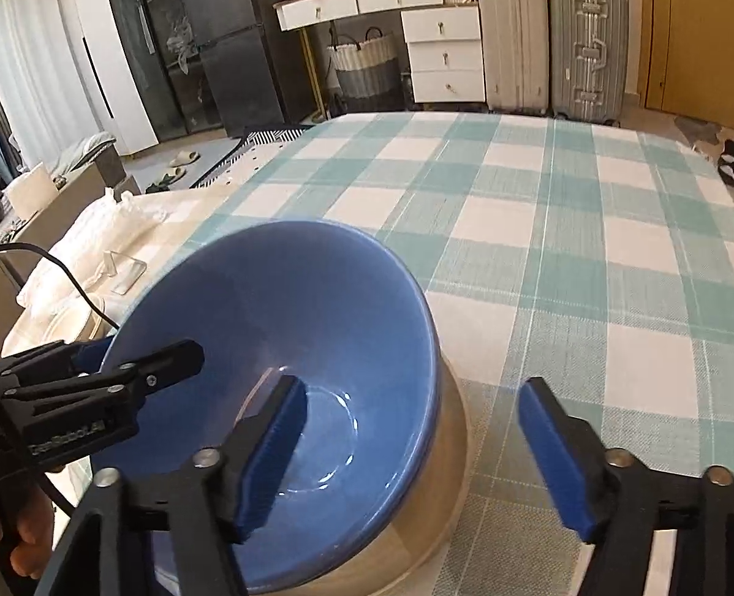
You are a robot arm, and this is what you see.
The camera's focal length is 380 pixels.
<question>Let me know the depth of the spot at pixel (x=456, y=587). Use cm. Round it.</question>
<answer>17</answer>
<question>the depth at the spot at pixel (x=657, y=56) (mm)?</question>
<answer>1356</answer>
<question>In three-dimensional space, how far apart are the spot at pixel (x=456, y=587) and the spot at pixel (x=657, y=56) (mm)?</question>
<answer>2569</answer>
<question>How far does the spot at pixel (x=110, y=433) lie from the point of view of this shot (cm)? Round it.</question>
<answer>15</answer>
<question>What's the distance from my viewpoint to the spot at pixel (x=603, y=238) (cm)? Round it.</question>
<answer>33</answer>
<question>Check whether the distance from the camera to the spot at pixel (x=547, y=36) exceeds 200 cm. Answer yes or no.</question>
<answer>No</answer>
